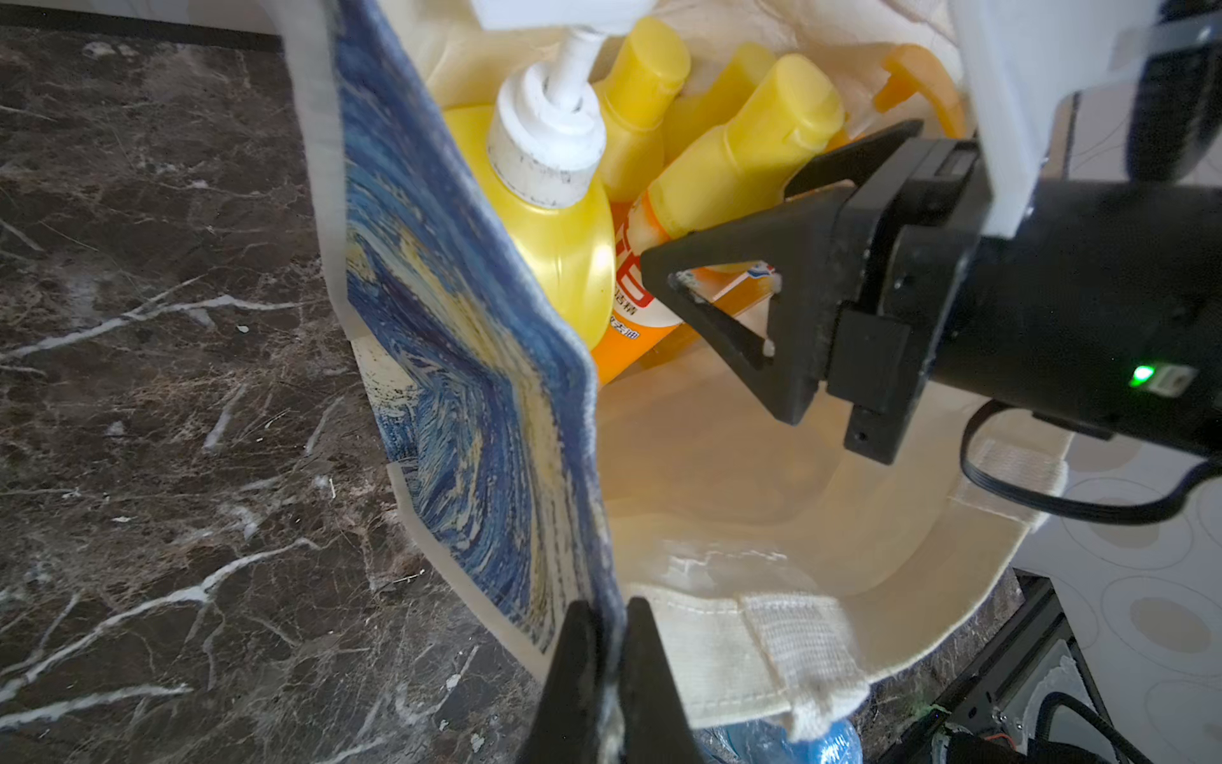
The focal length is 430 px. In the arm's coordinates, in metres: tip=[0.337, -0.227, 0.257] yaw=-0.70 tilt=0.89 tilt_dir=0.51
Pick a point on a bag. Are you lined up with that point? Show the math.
Bag: at (528, 534)
Spot straight below the gripper: (470, 568)
Offset right in the picture: about -0.013 m (as if seen from straight overhead; perspective puts the point's pixel right of the landing spot)
Offset up in the picture: about 0.018 m
Picture right, in the arm's axes = (cos(yaw), sin(yaw)) = (cos(-0.70), sin(-0.70)) = (0.765, -0.644)
Picture up, in the arm's axes = (-sin(yaw), cos(yaw)) = (0.644, 0.765)
Move = offset right * picture right + offset up * picture up = -0.013 * (0.765, -0.644) + 0.018 * (0.644, 0.765) = (0.002, 0.022) m
Goal = tip + move = (0.337, -0.227) + (0.002, 0.022) = (0.339, -0.205) m
Length of the move = sqrt(0.002^2 + 0.022^2) = 0.022 m
Lined up (within 0.02 m)? 0.022 >= 0.02, so no
